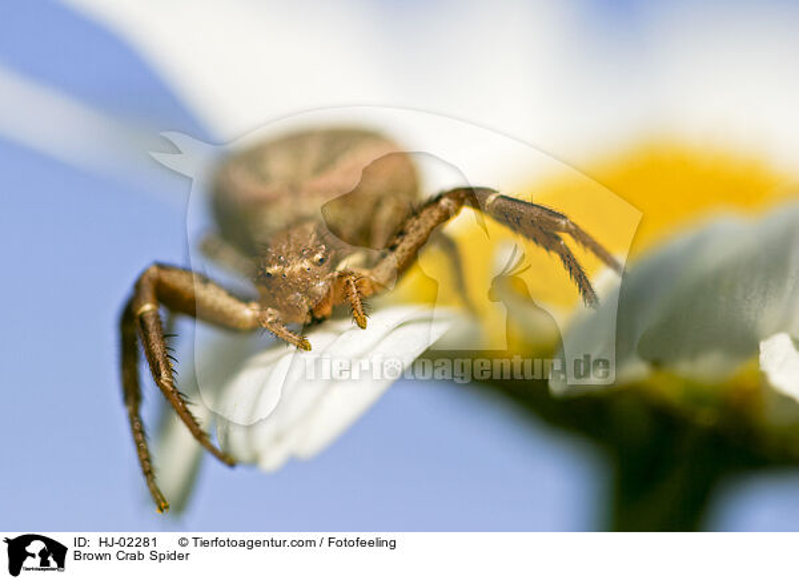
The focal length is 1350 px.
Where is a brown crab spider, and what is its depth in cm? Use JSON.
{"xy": [309, 253], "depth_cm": 3.3}
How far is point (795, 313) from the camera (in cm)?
3.0
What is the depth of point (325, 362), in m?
0.031
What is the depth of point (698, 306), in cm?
3.0
